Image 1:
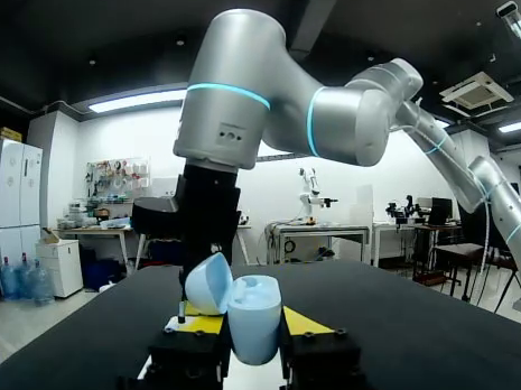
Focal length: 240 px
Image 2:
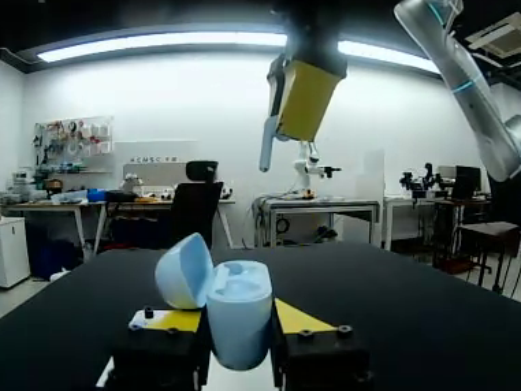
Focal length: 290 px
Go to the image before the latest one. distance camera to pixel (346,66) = 9.6 ft
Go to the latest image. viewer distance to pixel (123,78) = 9.6 ft
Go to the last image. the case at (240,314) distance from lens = 0.3 ft
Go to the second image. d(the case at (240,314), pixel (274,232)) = 7.7 ft
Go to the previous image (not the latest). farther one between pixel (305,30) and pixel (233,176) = pixel (305,30)
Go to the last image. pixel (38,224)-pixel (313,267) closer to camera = pixel (313,267)
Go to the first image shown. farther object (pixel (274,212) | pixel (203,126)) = pixel (274,212)
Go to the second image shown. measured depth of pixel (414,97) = 11.1 ft
